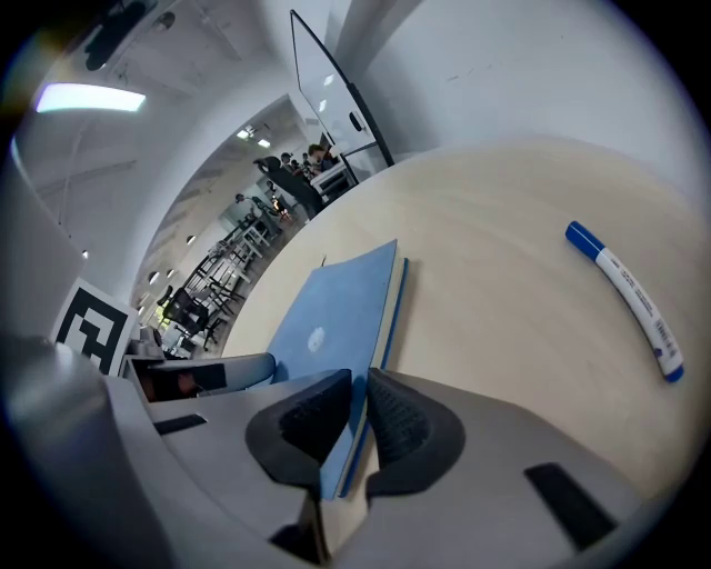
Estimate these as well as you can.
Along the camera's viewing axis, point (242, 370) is 12 cm out.
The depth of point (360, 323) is 14 cm.
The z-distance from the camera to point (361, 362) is 12 cm.
